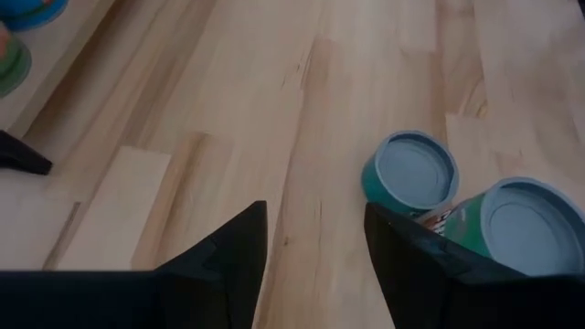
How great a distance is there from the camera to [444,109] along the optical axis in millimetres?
292

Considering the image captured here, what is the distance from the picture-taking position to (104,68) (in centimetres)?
26.4

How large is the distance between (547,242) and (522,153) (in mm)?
154

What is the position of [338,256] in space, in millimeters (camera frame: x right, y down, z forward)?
(33, 66, 221)

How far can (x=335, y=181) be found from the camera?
24.6 cm

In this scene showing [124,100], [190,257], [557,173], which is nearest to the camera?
[190,257]

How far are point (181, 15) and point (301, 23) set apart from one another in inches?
4.91

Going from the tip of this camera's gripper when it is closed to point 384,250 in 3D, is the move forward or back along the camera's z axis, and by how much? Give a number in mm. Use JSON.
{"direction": "back", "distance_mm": 21}

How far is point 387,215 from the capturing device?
0.093 m

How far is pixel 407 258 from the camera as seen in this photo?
0.076 meters

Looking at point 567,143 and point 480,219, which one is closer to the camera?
point 480,219

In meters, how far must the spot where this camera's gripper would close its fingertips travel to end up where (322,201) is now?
0.129

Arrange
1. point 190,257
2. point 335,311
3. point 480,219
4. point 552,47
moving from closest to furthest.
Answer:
1. point 190,257
2. point 480,219
3. point 335,311
4. point 552,47

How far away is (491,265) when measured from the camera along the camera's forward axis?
6.2 cm

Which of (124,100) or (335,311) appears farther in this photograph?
(124,100)

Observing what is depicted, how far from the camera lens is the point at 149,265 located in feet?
0.665

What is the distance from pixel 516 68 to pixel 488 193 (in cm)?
25.3

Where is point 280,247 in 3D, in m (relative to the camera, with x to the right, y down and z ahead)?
(-0.011, 0.059, 0.219)

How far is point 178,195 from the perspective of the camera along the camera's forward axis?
22.5 cm

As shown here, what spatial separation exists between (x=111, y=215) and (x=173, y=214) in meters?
0.044

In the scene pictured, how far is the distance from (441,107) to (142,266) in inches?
11.61

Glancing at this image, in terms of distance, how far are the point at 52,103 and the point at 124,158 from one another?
0.271 feet

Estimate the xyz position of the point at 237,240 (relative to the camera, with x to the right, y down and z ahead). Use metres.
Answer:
(-0.014, 0.018, 0.073)

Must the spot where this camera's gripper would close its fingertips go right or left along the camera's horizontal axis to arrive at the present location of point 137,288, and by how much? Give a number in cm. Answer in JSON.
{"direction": "left", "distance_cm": 2.8}

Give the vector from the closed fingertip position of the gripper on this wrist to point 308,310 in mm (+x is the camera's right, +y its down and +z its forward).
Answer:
(-1, 79, 94)

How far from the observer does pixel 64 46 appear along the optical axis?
21.8 centimetres

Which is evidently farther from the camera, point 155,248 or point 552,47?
point 552,47
